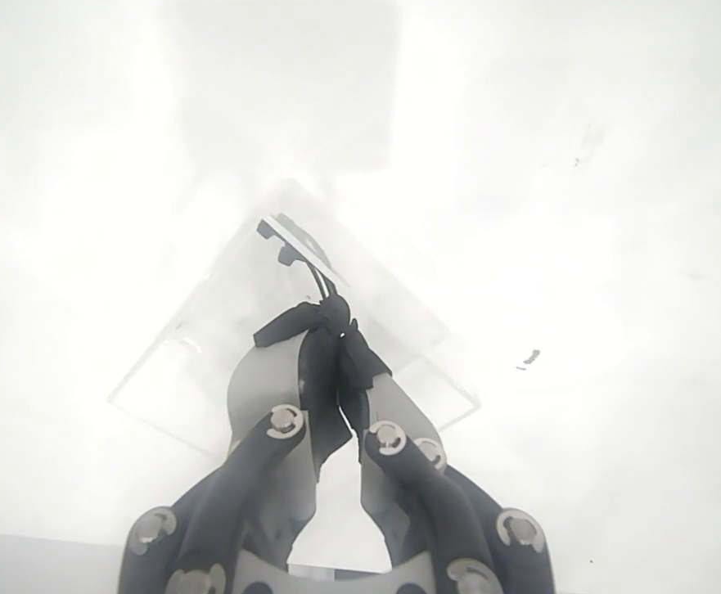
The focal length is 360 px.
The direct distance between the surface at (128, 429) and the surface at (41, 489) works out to 10.1 cm.
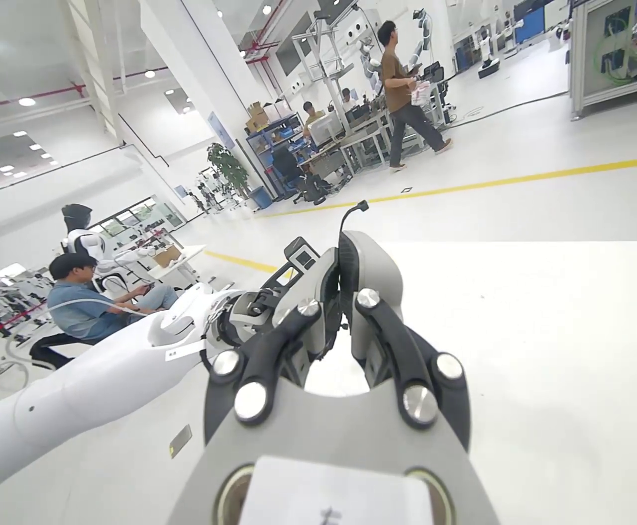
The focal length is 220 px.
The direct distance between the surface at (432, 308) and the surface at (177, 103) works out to 781.3 cm.
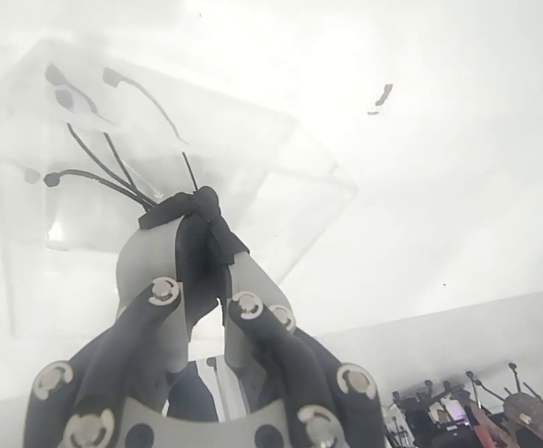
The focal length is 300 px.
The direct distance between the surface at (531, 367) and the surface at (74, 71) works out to 506.0 cm.
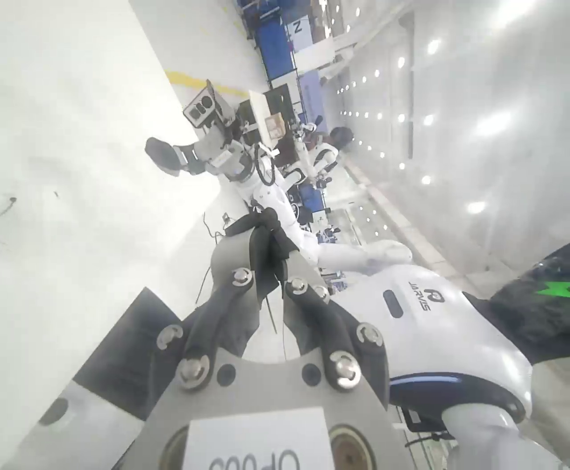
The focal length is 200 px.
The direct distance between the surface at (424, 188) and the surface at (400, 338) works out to 653.1 cm.
